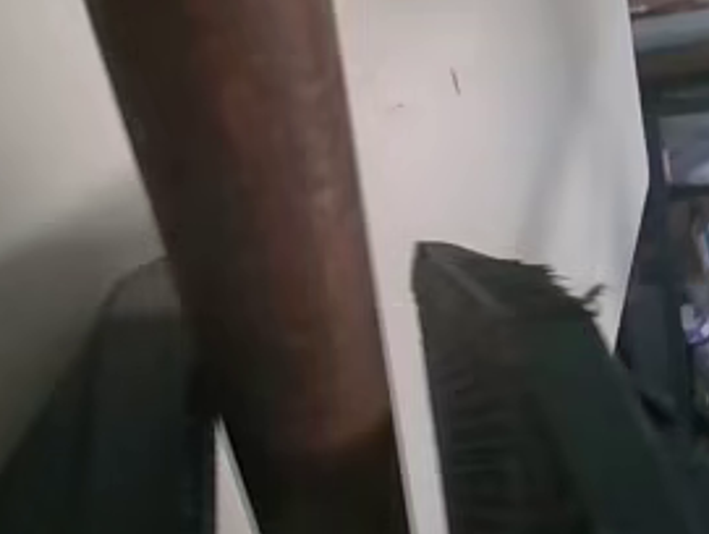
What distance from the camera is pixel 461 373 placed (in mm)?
84

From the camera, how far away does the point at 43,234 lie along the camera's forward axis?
0.288 feet

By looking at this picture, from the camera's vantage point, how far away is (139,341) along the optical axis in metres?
0.077

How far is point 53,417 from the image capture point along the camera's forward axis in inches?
2.91

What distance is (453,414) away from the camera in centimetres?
8.6

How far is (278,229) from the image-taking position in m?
0.061

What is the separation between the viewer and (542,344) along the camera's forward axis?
0.077m

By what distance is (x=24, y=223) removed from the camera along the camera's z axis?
85 millimetres
